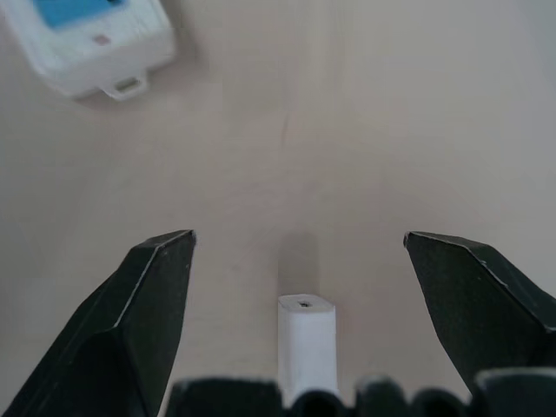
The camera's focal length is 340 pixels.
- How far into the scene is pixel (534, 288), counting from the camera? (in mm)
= 64
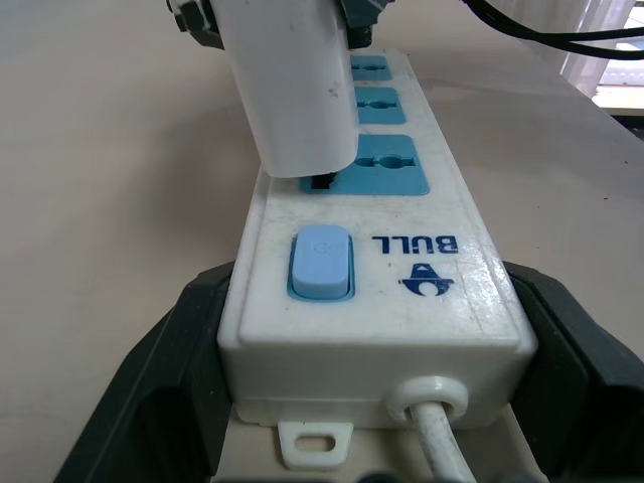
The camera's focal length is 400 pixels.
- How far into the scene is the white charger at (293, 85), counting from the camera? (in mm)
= 77
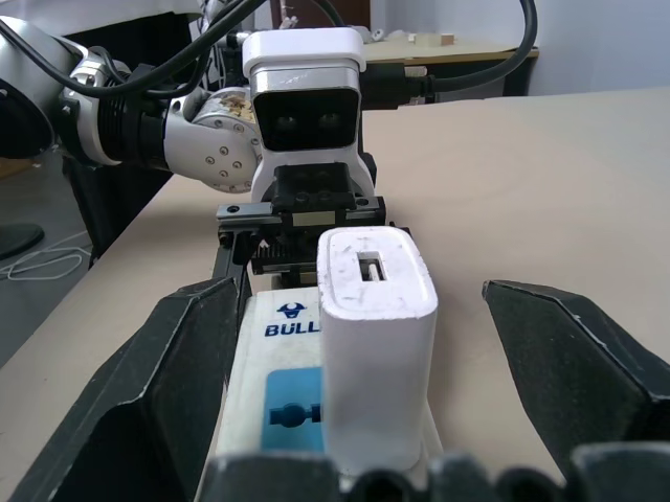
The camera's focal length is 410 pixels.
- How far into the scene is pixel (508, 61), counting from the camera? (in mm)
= 186
